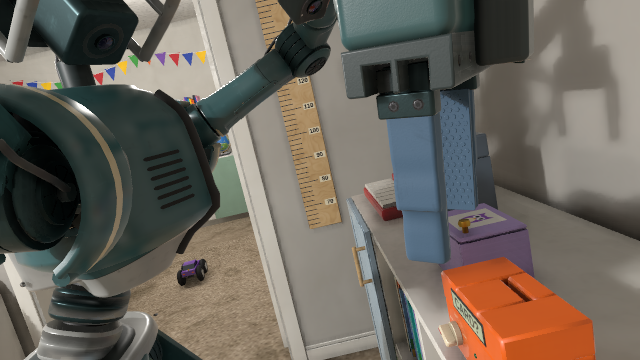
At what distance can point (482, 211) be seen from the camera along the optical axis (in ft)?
2.421

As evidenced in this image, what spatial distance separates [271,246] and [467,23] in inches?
63.29

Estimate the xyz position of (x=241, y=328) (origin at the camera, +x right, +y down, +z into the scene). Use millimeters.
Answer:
(-435, 823, 2265)

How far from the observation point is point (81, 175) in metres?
0.315

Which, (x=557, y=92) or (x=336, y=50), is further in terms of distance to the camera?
(x=336, y=50)

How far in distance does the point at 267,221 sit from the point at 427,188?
1547mm

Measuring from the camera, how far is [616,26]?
682mm

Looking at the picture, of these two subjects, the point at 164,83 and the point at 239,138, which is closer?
the point at 239,138

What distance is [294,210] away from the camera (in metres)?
1.710

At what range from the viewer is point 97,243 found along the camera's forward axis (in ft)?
1.105

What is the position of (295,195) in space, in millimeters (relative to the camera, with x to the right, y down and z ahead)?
(-102, 64, 1699)

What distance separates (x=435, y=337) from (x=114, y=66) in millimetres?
5404

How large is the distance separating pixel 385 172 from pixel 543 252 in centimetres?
96.8

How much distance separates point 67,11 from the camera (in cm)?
45.6

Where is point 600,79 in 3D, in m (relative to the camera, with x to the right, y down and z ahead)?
(0.511, -0.183, 0.744)

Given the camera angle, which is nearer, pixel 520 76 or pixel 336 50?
pixel 520 76

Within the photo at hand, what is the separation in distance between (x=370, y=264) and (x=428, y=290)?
408mm

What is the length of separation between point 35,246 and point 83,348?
310 millimetres

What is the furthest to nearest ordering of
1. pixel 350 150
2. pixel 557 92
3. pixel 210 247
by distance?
pixel 210 247 > pixel 350 150 > pixel 557 92

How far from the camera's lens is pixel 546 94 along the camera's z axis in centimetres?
91.6

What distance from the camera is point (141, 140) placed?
1.558ft

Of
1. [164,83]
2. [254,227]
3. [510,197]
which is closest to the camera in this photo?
[510,197]

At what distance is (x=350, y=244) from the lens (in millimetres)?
1747
